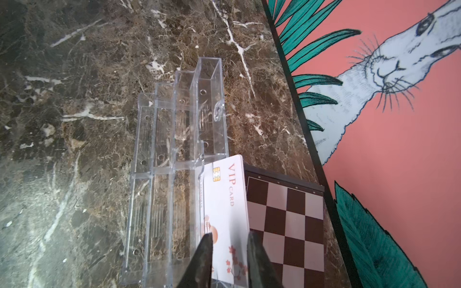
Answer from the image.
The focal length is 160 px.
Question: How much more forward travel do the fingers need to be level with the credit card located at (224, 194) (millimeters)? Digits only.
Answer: 41

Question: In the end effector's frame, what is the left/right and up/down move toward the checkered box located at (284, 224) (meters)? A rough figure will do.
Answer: right 0.07, then down 0.08

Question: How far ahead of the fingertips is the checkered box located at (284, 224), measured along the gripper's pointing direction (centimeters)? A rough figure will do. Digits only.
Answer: 8

